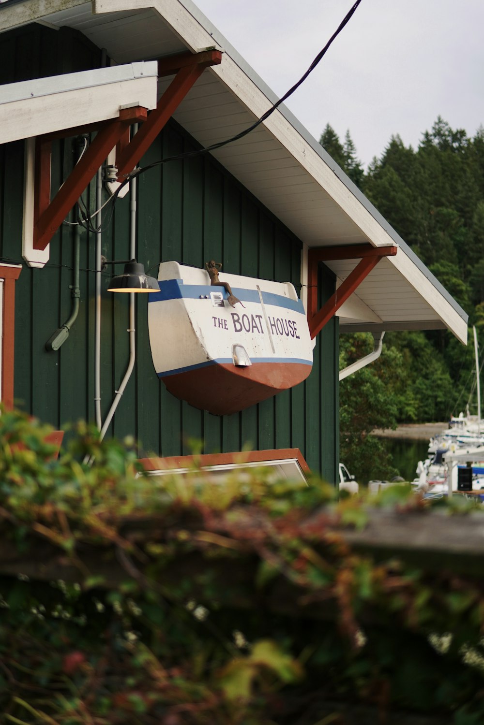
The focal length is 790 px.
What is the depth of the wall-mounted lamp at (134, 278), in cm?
484.8
